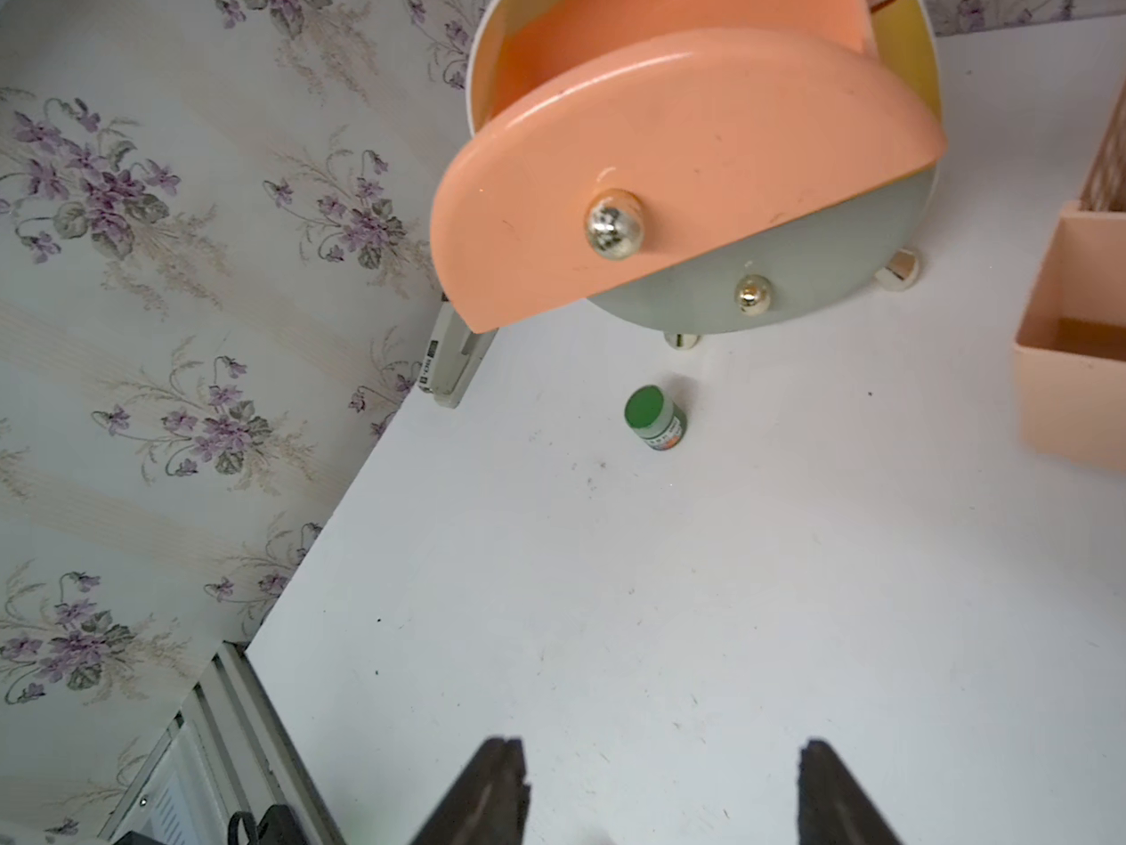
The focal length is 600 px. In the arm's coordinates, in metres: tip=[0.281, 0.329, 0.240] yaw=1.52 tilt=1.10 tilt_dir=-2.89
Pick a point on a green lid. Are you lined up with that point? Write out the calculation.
Green lid: pixel (645, 405)
Where the gripper would land, going straight down: (908, 812)
Gap right in the image ~ -0.115 m
Gap up in the image ~ 0.221 m
Image right, in the arm's axes = (cos(yaw), sin(yaw)) = (cos(1.52), sin(1.52)) = (0.051, 0.999)
Image up, in the arm's axes = (-sin(yaw), cos(yaw)) = (-0.999, 0.051)
Move = gap right * image right + gap up * image up = -0.115 * (0.051, 0.999) + 0.221 * (-0.999, 0.051) = (-0.227, -0.104) m
Goal = tip + move = (0.281, 0.329) + (-0.227, -0.104) = (0.054, 0.225) m
Length of the move = sqrt((-0.227)**2 + (-0.104)**2) = 0.250 m
Lined up (within 0.02 m)? 0.250 >= 0.02, so no
